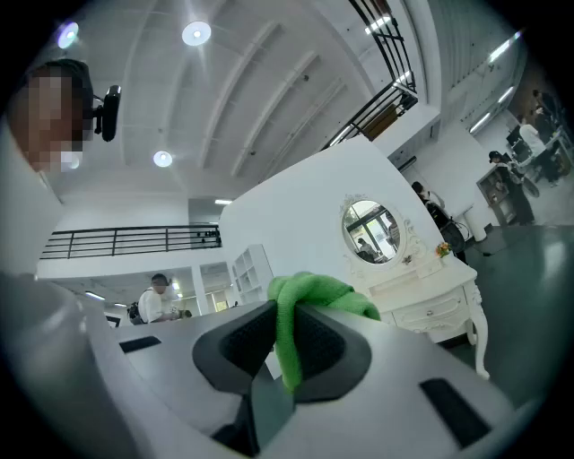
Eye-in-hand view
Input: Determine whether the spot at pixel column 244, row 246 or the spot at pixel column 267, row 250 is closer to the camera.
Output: The spot at pixel column 267, row 250.
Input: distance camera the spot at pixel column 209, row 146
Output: 4.14m.
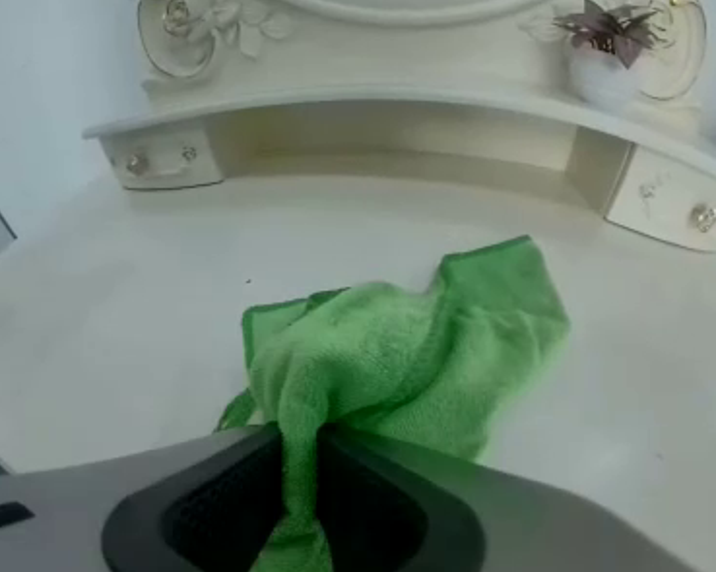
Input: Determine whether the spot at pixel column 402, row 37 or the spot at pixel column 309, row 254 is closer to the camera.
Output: The spot at pixel column 309, row 254.
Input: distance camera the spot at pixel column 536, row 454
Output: 0.11m.
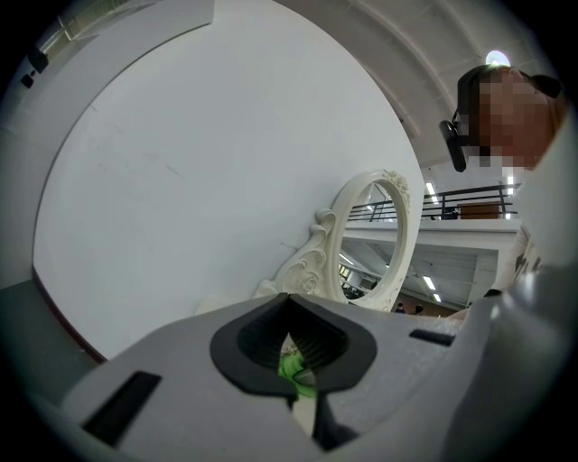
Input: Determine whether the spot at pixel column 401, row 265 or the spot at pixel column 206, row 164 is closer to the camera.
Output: The spot at pixel column 206, row 164.
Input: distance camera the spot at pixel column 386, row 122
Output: 0.65m.
